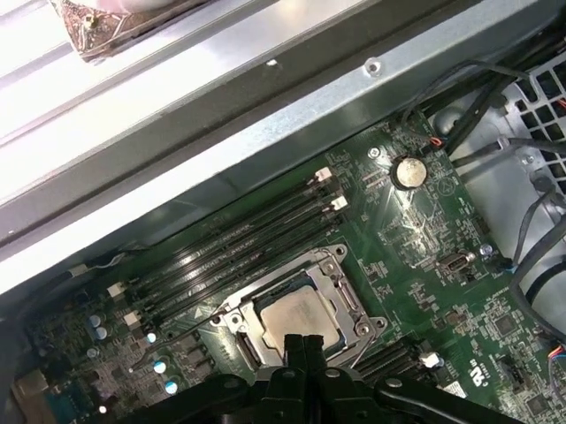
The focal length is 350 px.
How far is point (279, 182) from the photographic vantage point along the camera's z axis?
0.767 ft

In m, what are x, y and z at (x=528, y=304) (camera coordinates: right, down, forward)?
(0.165, 0.059, 0.231)

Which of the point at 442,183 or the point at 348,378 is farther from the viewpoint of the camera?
the point at 442,183

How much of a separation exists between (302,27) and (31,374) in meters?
0.292

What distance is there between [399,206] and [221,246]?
12.2cm

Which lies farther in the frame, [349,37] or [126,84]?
[126,84]

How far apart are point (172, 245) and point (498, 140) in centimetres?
23.9

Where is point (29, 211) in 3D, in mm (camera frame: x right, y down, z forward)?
(-60, -1, 83)

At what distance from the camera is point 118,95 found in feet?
0.851

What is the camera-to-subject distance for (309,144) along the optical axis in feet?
0.631

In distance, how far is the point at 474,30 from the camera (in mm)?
88

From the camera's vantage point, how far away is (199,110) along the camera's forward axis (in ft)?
0.277

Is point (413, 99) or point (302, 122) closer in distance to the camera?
point (302, 122)

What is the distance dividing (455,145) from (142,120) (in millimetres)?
227

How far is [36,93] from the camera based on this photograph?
0.846ft

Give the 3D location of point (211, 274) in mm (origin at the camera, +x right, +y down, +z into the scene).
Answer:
(-45, 38, 231)

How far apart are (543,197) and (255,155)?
0.794ft

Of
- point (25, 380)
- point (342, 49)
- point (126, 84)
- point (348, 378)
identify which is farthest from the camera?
point (126, 84)

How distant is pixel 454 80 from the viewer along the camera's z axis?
23.7cm

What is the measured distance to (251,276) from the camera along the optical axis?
0.233 m

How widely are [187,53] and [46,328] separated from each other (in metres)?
0.216

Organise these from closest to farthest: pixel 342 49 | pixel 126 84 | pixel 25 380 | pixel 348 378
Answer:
pixel 342 49 → pixel 348 378 → pixel 25 380 → pixel 126 84

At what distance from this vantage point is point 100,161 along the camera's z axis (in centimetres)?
8.4
